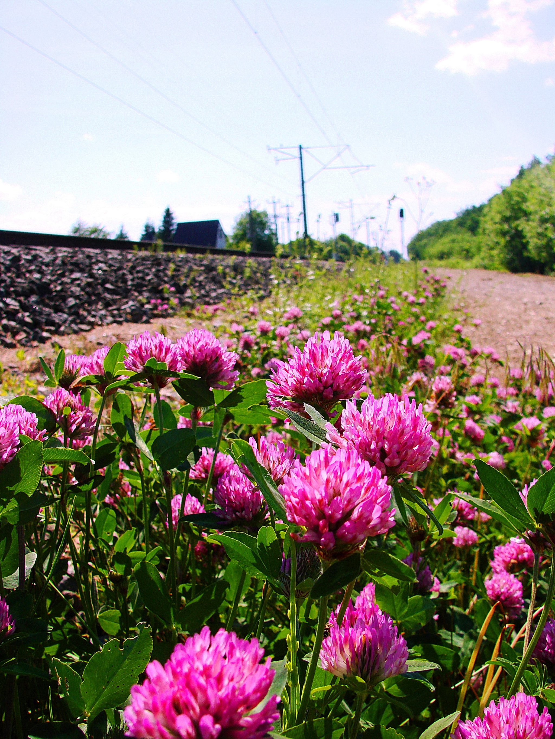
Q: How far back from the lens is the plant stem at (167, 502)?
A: Its depth is about 258mm.
